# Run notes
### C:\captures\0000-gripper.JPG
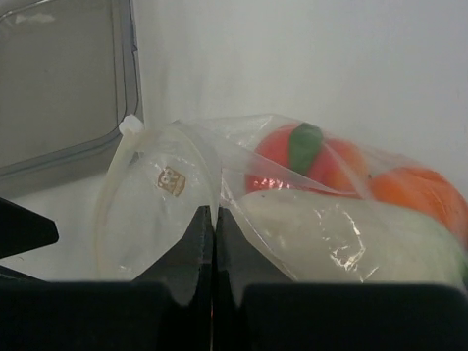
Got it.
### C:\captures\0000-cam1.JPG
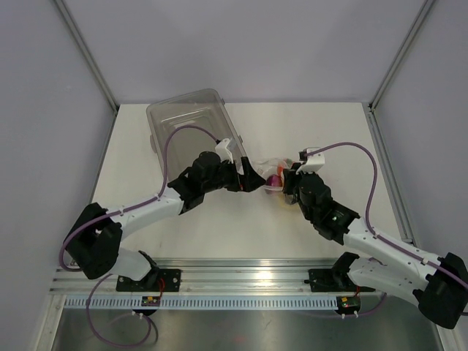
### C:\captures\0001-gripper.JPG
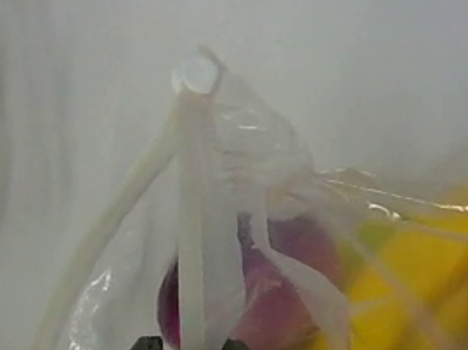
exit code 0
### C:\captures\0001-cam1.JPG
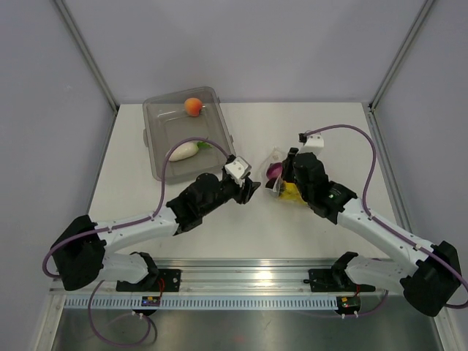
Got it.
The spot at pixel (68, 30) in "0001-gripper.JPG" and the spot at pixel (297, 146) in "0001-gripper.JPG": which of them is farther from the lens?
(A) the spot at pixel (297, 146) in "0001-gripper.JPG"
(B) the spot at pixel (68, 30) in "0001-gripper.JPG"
(B) the spot at pixel (68, 30) in "0001-gripper.JPG"
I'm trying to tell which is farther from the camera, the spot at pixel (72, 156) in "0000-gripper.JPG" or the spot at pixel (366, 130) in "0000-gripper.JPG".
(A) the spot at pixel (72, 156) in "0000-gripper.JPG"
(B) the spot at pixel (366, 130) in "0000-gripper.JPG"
(B) the spot at pixel (366, 130) in "0000-gripper.JPG"
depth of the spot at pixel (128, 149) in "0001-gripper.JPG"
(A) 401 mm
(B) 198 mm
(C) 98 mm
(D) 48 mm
(A) 401 mm
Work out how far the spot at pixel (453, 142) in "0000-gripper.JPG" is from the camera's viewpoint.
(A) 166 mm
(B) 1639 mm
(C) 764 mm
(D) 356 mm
(D) 356 mm
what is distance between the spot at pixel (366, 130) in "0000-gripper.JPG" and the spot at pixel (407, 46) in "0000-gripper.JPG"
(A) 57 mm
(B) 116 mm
(B) 116 mm
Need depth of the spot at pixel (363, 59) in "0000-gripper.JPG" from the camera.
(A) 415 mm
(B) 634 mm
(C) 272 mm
(A) 415 mm
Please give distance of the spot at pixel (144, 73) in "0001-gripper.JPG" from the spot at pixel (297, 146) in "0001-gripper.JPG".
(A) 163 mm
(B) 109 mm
(B) 109 mm
